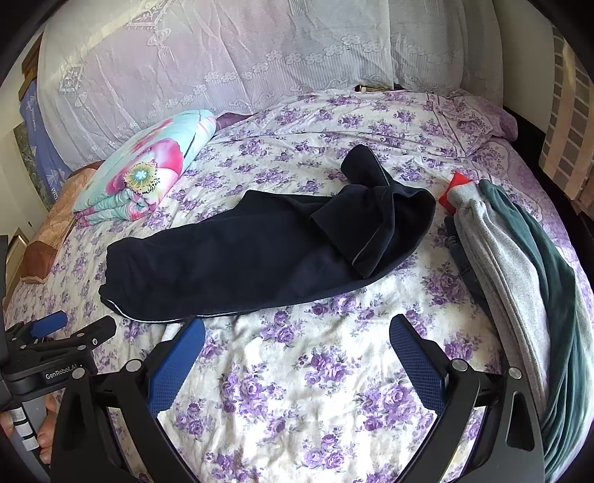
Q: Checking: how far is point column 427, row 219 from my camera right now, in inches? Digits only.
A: 10
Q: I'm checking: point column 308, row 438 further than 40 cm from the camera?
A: No.
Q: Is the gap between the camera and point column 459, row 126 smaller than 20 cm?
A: No.
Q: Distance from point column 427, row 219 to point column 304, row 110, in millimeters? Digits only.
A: 476
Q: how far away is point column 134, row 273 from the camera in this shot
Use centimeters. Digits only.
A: 31
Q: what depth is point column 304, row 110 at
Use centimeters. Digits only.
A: 54
